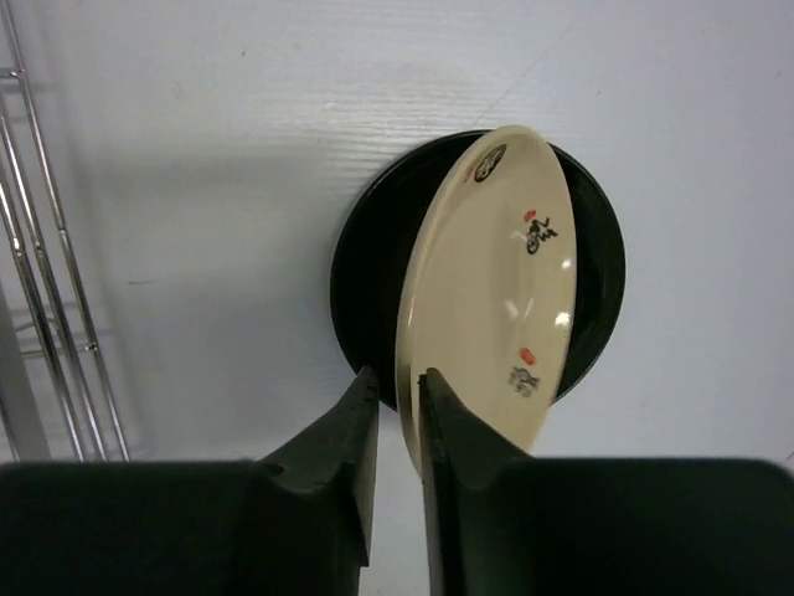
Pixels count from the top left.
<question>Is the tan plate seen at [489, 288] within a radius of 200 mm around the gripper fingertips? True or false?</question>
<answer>true</answer>
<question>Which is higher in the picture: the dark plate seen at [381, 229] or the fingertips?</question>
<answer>The dark plate seen at [381, 229] is higher in the picture.</answer>
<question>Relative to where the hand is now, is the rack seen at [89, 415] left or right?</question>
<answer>Left, as far as I can tell.</answer>
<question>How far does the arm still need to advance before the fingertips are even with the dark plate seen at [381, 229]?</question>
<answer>Roughly 3.8 in.</answer>
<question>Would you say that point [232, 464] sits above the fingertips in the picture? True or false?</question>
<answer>False.</answer>
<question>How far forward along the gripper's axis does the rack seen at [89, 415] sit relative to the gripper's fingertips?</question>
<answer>Around 1.4 in to go.</answer>
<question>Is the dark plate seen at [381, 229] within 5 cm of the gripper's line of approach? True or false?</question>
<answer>true</answer>
